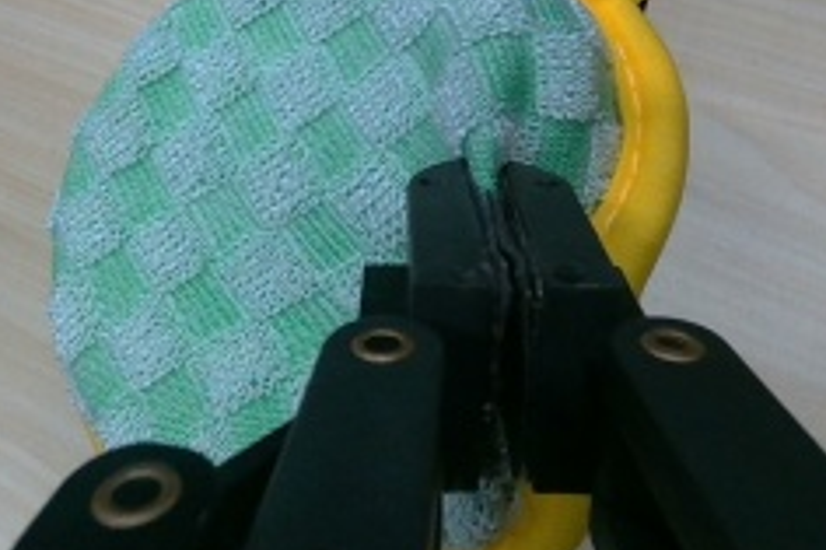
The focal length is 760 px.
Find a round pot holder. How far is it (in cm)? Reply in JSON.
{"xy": [418, 36], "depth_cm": 11.6}
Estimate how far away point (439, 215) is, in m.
0.09
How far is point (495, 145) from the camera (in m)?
0.11
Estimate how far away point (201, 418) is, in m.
0.11
